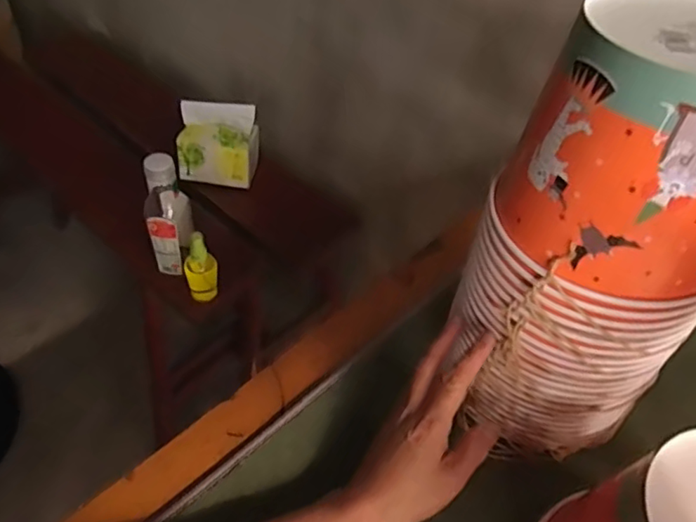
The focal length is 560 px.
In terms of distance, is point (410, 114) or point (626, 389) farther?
point (410, 114)

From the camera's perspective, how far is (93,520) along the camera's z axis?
1.378 feet

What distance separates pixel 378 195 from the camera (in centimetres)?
107.4

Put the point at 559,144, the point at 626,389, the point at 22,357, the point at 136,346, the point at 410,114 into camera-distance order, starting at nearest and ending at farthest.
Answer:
the point at 559,144
the point at 626,389
the point at 410,114
the point at 136,346
the point at 22,357

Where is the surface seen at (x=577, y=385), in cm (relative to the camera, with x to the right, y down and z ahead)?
(16.6, 9.1, 42.3)

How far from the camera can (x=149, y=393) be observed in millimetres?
1125

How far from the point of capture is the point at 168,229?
790 millimetres

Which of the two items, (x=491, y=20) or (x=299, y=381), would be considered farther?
(x=491, y=20)

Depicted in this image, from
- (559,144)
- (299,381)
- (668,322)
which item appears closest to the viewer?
(559,144)

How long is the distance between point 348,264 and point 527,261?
0.75 meters

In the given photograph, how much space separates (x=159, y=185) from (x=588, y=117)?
58.0 centimetres

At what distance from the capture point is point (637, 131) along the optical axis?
302 mm

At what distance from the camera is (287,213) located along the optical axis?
1.09 metres

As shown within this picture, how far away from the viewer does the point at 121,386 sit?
111.9 centimetres

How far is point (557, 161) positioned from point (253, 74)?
1.07 metres

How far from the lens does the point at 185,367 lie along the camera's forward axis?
1.13 m

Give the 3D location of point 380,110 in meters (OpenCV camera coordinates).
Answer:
(0.054, -0.270, 1.033)

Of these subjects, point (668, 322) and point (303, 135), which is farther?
point (303, 135)

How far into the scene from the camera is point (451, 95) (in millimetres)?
956

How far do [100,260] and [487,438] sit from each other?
131.8cm

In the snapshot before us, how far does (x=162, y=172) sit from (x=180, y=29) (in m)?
0.97

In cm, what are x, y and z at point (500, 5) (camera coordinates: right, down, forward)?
(20.9, -35.7, 82.3)

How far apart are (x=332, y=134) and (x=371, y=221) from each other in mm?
187
